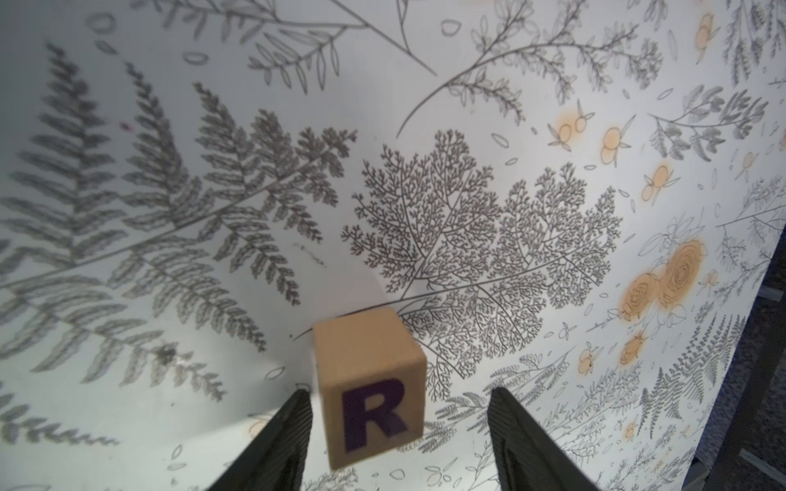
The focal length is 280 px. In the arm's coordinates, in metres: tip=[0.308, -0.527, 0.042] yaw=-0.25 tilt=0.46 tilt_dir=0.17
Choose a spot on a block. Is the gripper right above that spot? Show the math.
Block: pixel (369, 353)
Where the gripper would land: (396, 400)
Offset right in the image ≈ -0.010 m
Offset up in the image ≈ 0.024 m
Image right, in the arm's axes = (cos(yaw), sin(yaw)) = (cos(-0.25), sin(-0.25)) = (0.969, -0.247)
Image up, in the arm's axes = (-sin(yaw), cos(yaw)) = (0.247, 0.969)
Move = offset right × image right + offset up × image up = -0.010 × (0.969, -0.247) + 0.024 × (0.247, 0.969) = (-0.004, 0.026) m
Target = tip + move = (0.308, -0.527) + (-0.004, 0.026) = (0.304, -0.501) m
Length of the move = √((-0.004)² + 0.026²) = 0.026 m
Lined up (within 0.02 m)? 0.026 ≥ 0.02, so no
